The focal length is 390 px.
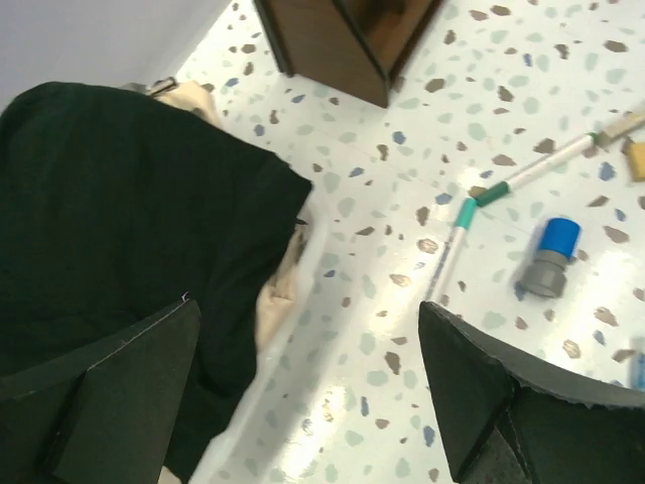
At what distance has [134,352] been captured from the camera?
9.7cm

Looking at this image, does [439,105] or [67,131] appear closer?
[67,131]

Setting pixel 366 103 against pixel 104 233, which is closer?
pixel 104 233

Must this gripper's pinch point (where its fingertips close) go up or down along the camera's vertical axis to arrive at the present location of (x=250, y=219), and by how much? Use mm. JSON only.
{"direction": "up", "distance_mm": 41}

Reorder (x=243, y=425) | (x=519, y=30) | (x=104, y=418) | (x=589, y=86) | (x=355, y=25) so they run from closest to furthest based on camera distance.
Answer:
(x=104, y=418) < (x=243, y=425) < (x=355, y=25) < (x=589, y=86) < (x=519, y=30)

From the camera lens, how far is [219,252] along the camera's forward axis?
26.4 centimetres

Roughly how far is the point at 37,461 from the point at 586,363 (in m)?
0.37

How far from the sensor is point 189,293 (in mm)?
278

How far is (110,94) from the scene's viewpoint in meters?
0.30

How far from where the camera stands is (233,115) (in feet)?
1.51

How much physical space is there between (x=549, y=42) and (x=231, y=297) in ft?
1.33

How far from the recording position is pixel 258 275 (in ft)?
0.83

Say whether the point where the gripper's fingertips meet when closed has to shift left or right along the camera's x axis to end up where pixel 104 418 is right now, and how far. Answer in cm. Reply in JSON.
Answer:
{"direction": "left", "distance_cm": 4.0}

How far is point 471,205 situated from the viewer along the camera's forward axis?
36.3 centimetres

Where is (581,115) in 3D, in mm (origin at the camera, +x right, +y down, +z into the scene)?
(242, -125, 373)

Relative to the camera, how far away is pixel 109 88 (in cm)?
30.6

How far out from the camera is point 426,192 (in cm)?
38.5

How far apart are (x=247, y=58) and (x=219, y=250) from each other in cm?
31.5

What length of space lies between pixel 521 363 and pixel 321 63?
1.269 ft

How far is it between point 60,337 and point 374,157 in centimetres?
31.0

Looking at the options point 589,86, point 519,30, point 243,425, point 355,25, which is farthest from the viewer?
point 519,30

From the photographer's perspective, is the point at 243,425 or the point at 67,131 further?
the point at 67,131

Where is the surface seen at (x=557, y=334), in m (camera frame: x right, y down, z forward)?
(0.192, 0.075, 0.327)

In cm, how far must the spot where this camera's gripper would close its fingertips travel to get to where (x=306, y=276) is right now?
13.0

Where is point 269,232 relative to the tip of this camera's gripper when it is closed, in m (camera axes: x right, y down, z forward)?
(-0.030, -0.032, 0.102)

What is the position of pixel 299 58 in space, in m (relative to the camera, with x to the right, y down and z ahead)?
(-0.031, -0.200, 0.419)

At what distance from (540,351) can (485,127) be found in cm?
21.7
